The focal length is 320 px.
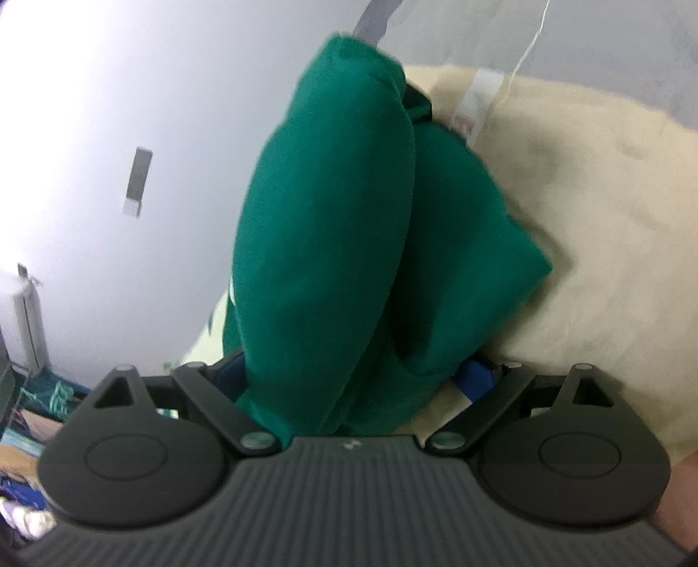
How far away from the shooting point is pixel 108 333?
1558 millimetres

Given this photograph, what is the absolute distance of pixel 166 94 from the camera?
46.73 inches

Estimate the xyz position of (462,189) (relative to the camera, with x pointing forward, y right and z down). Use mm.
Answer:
(105, 37, -28)

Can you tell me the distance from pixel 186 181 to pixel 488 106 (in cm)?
156.5

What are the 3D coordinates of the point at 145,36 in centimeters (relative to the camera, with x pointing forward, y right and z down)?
(101.1, -101.5, -113.1)

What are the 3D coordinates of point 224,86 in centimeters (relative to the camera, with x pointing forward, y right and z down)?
(126.6, -61.5, -86.8)

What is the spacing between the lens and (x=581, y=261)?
10.4 centimetres

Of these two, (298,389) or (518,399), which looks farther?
(298,389)

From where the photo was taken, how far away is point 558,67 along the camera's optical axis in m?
0.116

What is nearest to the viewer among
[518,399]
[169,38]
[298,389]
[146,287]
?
[518,399]

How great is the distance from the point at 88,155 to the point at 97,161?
0.225 feet

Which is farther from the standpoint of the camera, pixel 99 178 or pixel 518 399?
pixel 99 178

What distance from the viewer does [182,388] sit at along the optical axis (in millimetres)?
73

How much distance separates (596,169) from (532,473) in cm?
11.8

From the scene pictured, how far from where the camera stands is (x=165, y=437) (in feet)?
0.166

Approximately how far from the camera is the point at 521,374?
3.34 inches

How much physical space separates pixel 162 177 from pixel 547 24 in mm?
1641

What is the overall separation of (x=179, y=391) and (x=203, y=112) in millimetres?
1588

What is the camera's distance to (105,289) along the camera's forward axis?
1.446 m

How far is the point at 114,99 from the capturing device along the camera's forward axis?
42.94 inches

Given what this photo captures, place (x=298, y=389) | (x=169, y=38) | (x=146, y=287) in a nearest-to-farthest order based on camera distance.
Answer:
(x=298, y=389) → (x=169, y=38) → (x=146, y=287)

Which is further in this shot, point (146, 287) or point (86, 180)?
point (146, 287)

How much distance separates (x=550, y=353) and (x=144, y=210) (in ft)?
5.658
